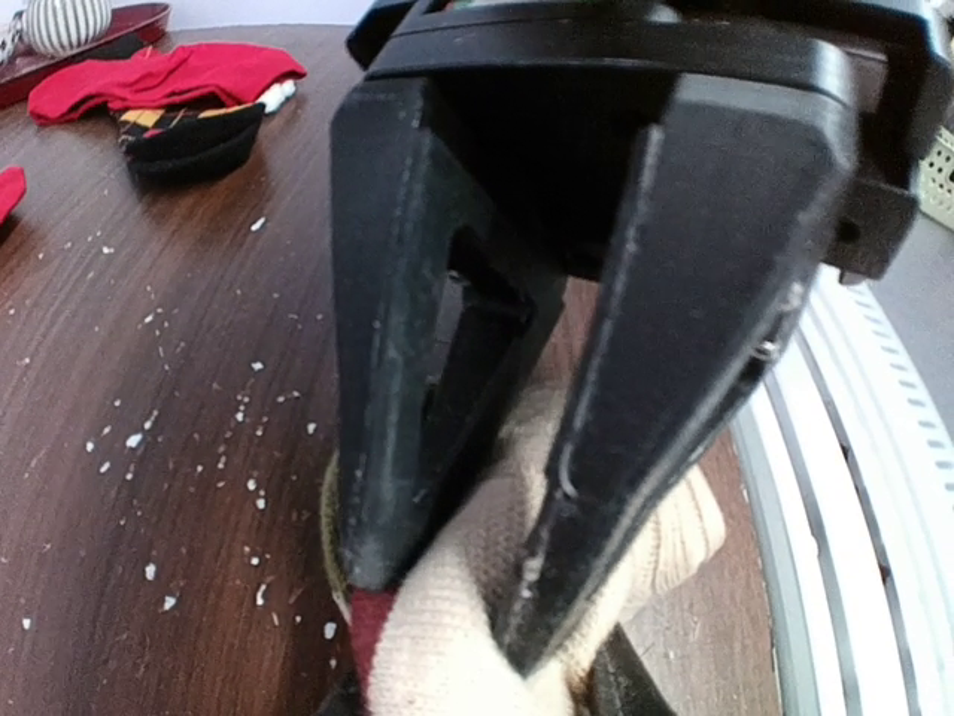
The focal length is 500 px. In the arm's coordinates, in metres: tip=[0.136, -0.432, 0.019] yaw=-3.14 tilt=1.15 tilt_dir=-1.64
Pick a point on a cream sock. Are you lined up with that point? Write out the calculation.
Cream sock: pixel (431, 648)
Where the gripper would land, going straight down: (494, 628)
Gap right in the picture: about -0.013 m
Gap up in the picture: about -0.012 m
Picture right, in the arm's axes = (cos(yaw), sin(yaw)) = (cos(-3.14), sin(-3.14)) = (-1.000, -0.002)
Picture up, in the arm's axes = (-sin(yaw), cos(yaw)) = (0.002, -1.000)
Move = gap right * picture right + gap up * picture up = -0.013 * (-1.000, -0.002) + (-0.012) * (0.002, -1.000) = (0.013, 0.012) m
Goal = tip + move = (0.136, -0.432) + (0.013, 0.012) = (0.149, -0.420) m
Length of the move = sqrt(0.013^2 + 0.012^2) = 0.018 m
Lined up (within 0.02 m)? 0.018 < 0.02, so yes
